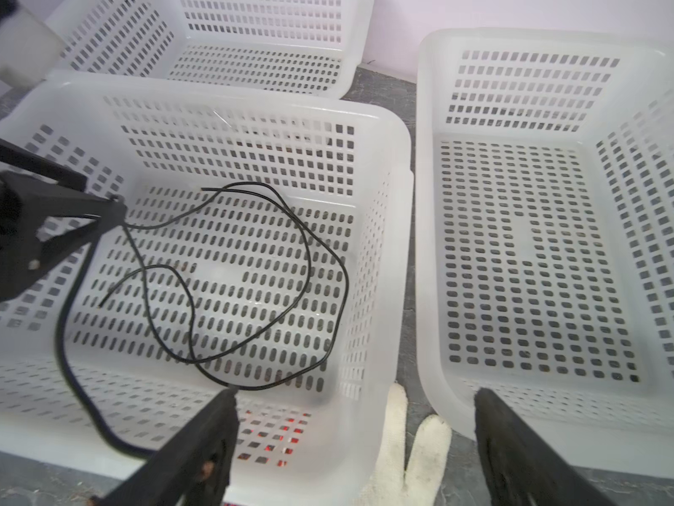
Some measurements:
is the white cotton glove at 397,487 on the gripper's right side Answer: yes
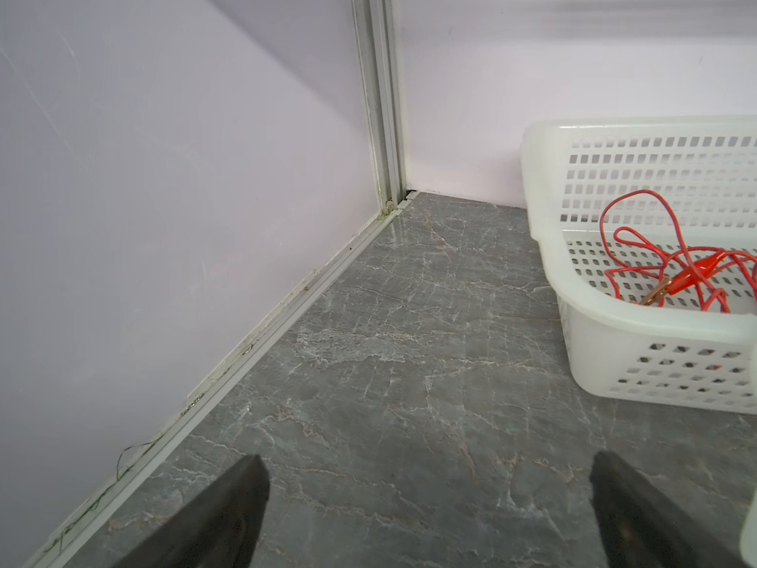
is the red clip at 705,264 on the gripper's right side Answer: yes
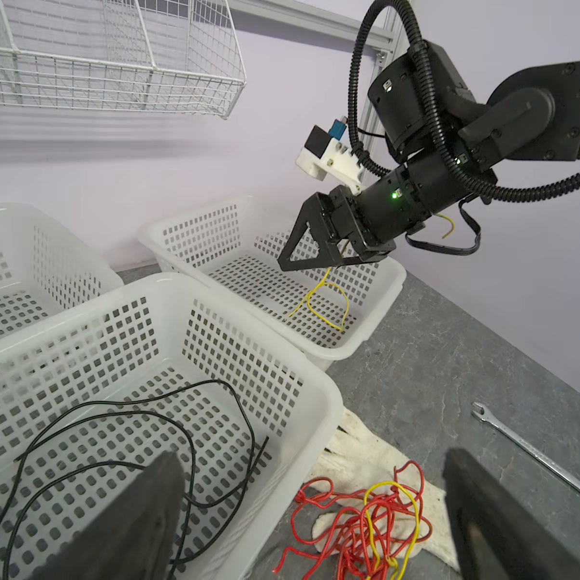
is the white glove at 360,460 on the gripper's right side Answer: yes
